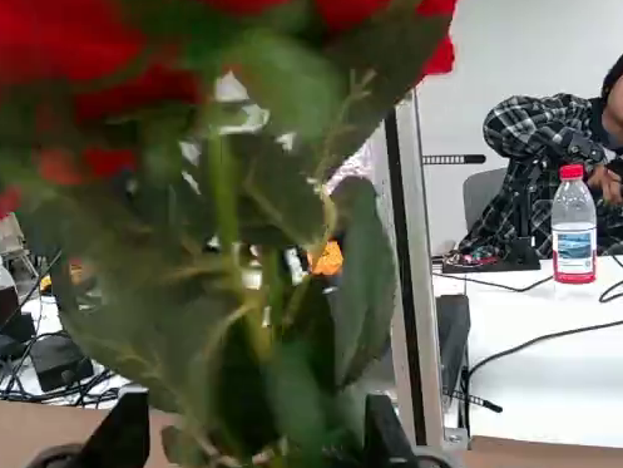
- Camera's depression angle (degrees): 9 deg
